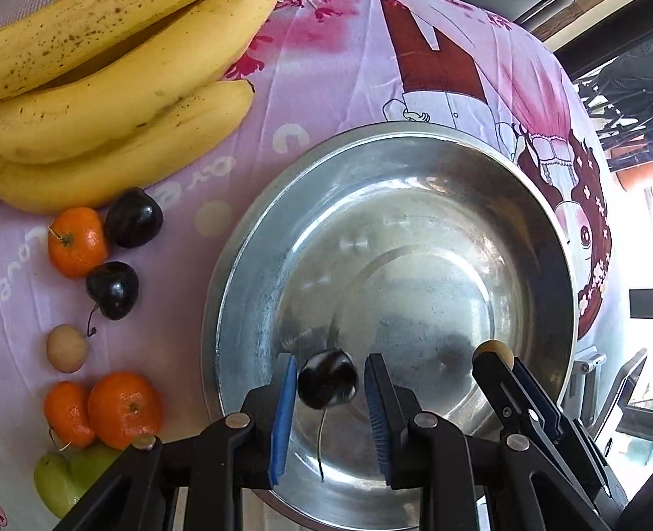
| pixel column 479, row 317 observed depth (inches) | 7 |
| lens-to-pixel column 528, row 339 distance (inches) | 7 |
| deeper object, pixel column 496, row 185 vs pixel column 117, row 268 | pixel column 496, row 185 |
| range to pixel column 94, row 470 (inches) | 4 |
